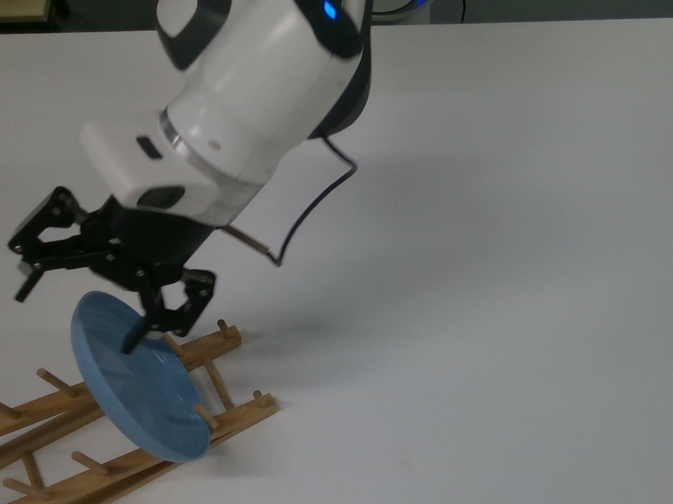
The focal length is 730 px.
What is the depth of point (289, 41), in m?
0.470
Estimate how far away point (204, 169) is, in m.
0.505
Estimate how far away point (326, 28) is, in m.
0.476
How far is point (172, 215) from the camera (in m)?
0.532
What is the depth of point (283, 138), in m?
0.512
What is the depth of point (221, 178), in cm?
51.4
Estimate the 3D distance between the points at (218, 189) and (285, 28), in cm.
12.2
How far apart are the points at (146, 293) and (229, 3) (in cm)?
23.8
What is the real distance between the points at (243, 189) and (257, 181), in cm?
1.2
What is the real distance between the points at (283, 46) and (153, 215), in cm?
16.1
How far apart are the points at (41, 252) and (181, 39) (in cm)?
20.4
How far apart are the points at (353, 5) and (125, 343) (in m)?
0.356
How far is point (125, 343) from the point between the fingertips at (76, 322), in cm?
4.4
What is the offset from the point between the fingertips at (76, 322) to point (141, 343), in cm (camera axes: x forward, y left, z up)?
1.5, -4.9, -1.9
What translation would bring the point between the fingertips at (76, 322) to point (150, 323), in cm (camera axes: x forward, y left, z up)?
-0.2, -6.4, -0.1
